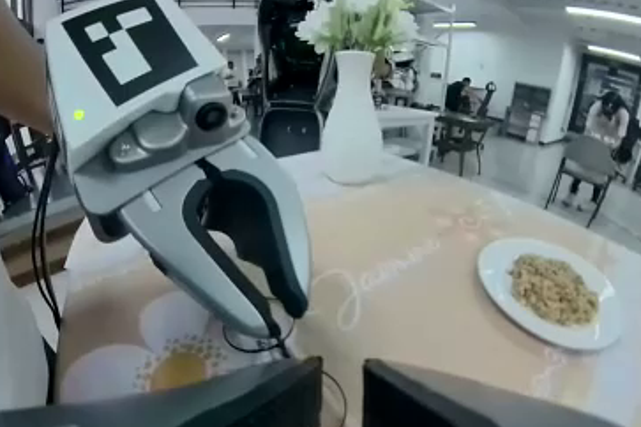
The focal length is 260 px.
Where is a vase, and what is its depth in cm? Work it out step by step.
Pixel: (352, 136)
Edges: (329, 118), (377, 118)
Span in pixels = 377 - 329 = 48 px
Actual span ~ 7.6 cm
Distance = focal length * actual span / span in pixels = 260 * 7.6 / 48 = 41.2 cm
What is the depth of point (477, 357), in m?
0.17
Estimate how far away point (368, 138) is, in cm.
40.7
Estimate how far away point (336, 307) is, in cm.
21.0
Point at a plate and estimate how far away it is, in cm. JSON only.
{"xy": [497, 258], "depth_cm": 25.7}
